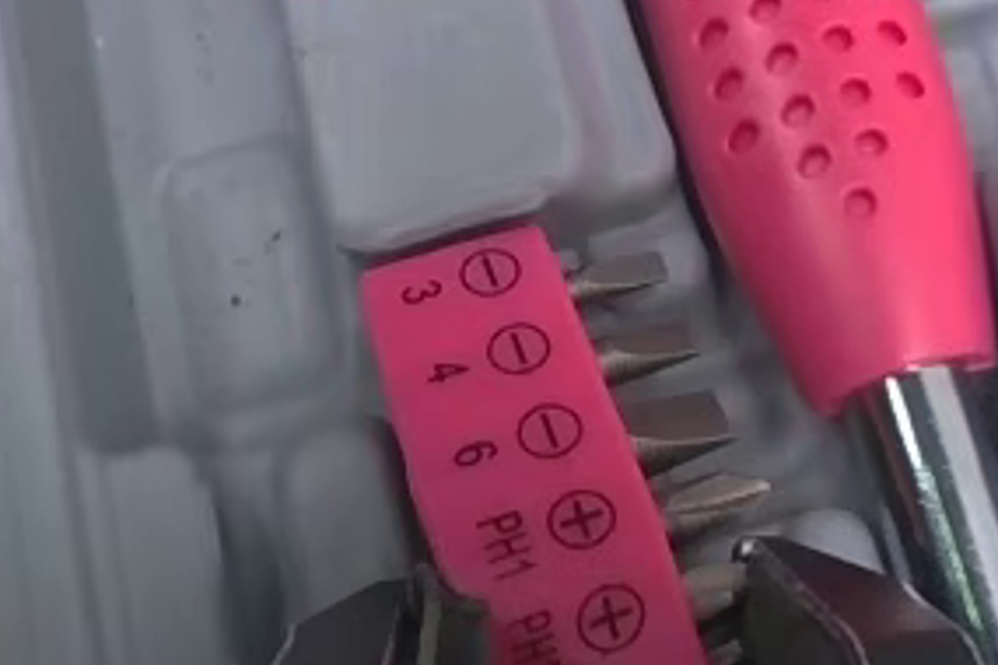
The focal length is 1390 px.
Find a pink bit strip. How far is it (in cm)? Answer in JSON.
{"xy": [562, 453], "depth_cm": 10.6}
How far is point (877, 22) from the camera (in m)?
0.109
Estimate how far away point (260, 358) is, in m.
0.120
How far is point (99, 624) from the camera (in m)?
0.107
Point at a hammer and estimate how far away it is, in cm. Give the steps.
Position in the image: (768, 1)
Edges: (709, 219), (967, 141)
Span in the image = √((967 − 709)² + (219 − 141)²) = 270 px
Actual span ≈ 2.1 cm
Distance = focal length × actual span ÷ span in the image = 1390 × 2.1 ÷ 270 = 10.8 cm
